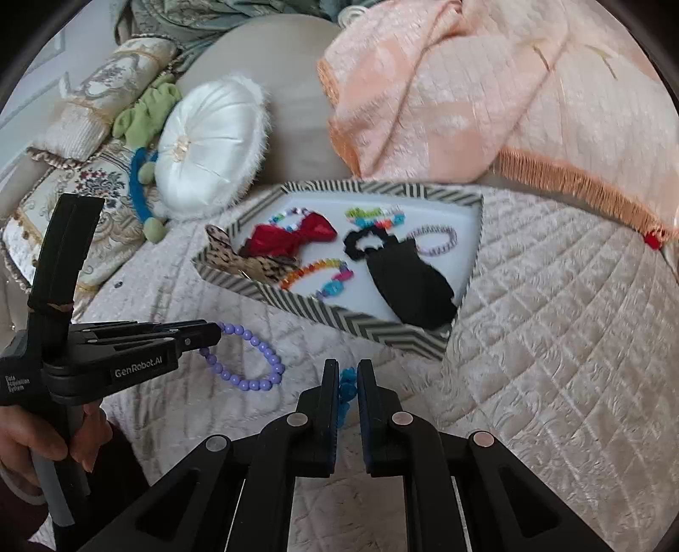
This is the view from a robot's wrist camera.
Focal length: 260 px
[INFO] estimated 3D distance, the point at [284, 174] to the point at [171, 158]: 31 centimetres
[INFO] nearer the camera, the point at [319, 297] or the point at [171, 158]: the point at [319, 297]
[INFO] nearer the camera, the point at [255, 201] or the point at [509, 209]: the point at [509, 209]
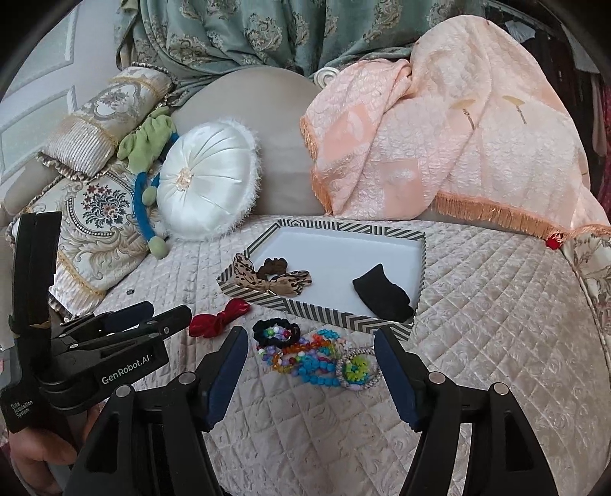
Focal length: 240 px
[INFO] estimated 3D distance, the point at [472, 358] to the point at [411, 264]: 21 centimetres
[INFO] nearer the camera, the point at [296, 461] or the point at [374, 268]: the point at [296, 461]
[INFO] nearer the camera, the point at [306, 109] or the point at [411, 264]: the point at [411, 264]
